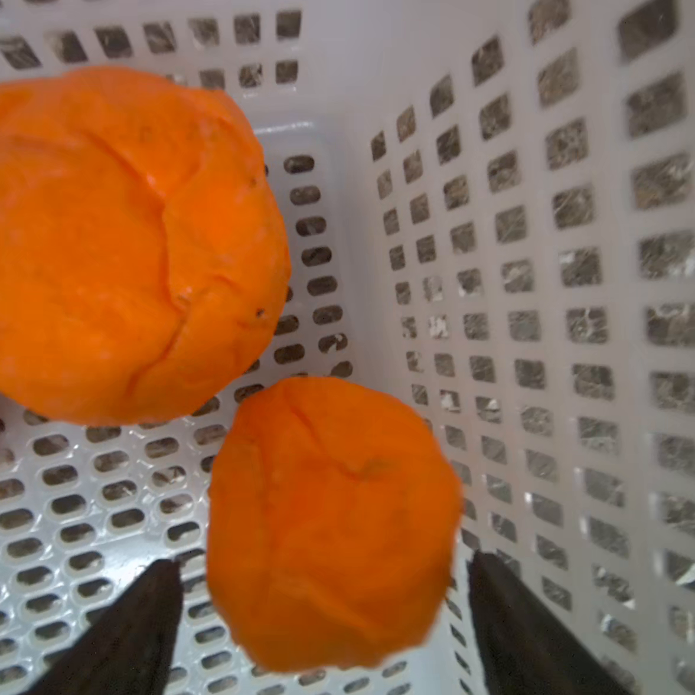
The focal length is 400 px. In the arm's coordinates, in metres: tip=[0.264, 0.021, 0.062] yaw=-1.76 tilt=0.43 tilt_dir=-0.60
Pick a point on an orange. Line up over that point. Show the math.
Orange: pixel (336, 485)
Spot straight below the gripper: (327, 577)
Gap right in the image: about 0.000 m
Gap up in the image: about 0.025 m
Image right, in the arm's axes = (cos(yaw), sin(yaw)) = (cos(-1.76), sin(-1.76)) = (-0.188, -0.982)
Image up, in the arm's axes = (-sin(yaw), cos(yaw)) = (0.982, -0.188)
Move = gap right * image right + gap up * image up = 0.000 * (-0.188, -0.982) + 0.025 * (0.982, -0.188) = (0.025, -0.005) m
Target = tip + move = (0.264, 0.021) + (0.025, -0.005) = (0.289, 0.016) m
Length of the move = sqrt(0.025^2 + (-0.005)^2) = 0.025 m
Lined up already (within 0.02 m)? 0.025 >= 0.02, so no
